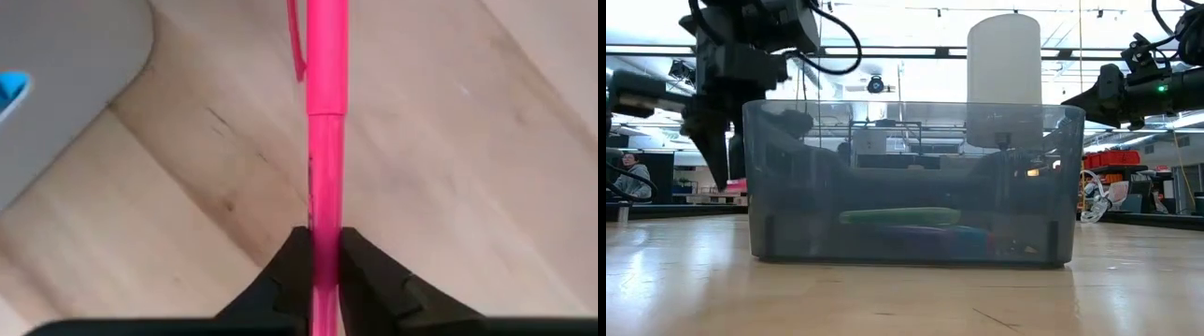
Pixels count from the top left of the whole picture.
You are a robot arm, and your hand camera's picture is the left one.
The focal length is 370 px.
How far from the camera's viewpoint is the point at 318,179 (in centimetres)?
9.4

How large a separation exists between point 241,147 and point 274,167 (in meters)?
0.015

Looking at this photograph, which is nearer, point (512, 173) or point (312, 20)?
point (312, 20)

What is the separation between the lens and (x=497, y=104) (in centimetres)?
14.7

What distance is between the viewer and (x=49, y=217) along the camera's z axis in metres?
0.150

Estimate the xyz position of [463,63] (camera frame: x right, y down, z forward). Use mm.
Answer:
(64, -41, 146)

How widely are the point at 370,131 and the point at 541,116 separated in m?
0.068

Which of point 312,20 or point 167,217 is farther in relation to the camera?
point 167,217

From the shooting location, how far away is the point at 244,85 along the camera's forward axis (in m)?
0.147

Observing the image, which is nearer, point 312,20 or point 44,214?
point 312,20

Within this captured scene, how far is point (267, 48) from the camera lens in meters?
0.146

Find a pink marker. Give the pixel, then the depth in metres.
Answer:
(327, 111), 0.091 metres

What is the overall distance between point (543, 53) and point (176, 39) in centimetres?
14.4

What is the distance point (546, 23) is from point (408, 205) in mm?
88

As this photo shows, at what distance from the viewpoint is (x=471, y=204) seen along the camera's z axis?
149 millimetres

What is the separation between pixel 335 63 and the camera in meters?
0.090

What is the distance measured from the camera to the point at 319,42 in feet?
0.297

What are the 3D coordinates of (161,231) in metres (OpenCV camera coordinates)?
(-0.057, 0.027, 0.151)
